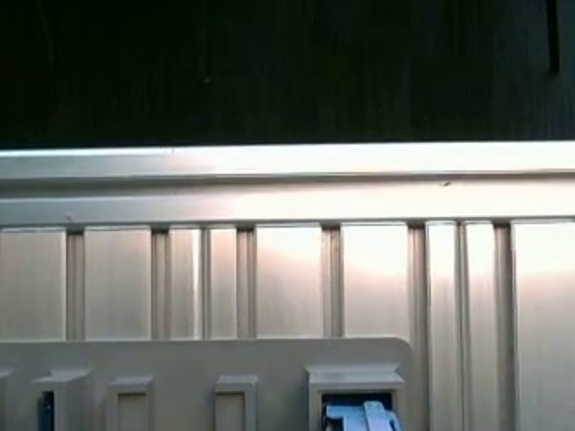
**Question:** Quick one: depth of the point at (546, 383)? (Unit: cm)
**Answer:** 30.4 cm

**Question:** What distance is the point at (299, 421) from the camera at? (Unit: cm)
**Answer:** 29.8 cm

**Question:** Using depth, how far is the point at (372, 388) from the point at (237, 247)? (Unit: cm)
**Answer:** 8.9 cm

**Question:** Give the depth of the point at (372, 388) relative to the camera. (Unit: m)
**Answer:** 0.277 m

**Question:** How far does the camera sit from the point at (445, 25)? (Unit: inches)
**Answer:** 43.8 in

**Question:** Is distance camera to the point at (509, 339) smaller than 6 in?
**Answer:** Nope

